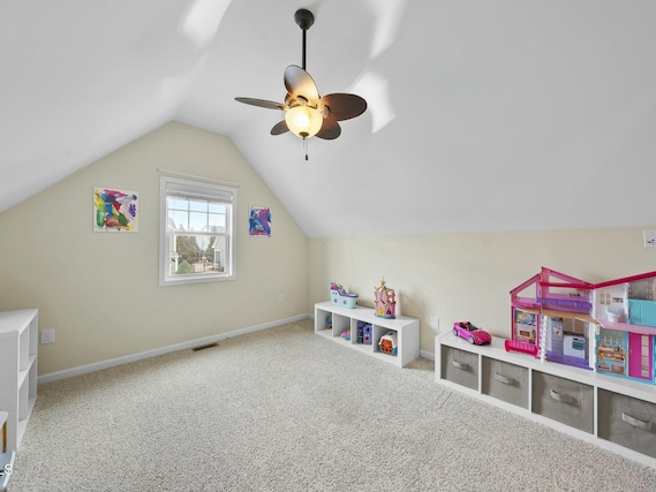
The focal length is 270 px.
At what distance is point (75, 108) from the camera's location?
1.59 m

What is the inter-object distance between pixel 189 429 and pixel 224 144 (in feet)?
10.1

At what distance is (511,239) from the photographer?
2.29 m

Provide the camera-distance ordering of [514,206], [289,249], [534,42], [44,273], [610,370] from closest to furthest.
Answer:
1. [534,42]
2. [610,370]
3. [514,206]
4. [44,273]
5. [289,249]

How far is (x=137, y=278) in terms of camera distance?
2953 millimetres

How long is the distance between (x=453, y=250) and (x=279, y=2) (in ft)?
7.93

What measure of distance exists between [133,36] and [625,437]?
336cm

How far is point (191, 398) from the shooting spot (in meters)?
2.21

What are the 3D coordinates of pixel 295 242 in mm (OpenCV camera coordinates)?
(-490, -52, 4325)

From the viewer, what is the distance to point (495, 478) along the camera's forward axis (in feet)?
4.45

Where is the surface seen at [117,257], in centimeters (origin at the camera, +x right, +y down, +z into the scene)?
(-210, 12, 284)

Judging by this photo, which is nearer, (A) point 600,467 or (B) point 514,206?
(A) point 600,467

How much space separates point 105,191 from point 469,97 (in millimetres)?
3284

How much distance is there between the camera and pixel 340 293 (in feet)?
11.7

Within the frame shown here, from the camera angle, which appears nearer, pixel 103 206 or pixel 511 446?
pixel 511 446

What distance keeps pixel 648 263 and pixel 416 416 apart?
1.88 metres

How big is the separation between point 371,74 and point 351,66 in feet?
0.53

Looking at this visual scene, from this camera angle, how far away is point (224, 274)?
3.56 m

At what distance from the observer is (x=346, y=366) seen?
268 cm

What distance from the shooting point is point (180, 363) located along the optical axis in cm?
283

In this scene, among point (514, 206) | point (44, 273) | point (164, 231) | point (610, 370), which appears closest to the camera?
point (610, 370)

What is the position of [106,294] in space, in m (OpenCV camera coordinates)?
(-2.16, 0.48, 2.79)

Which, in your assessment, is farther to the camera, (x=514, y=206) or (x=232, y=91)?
(x=232, y=91)
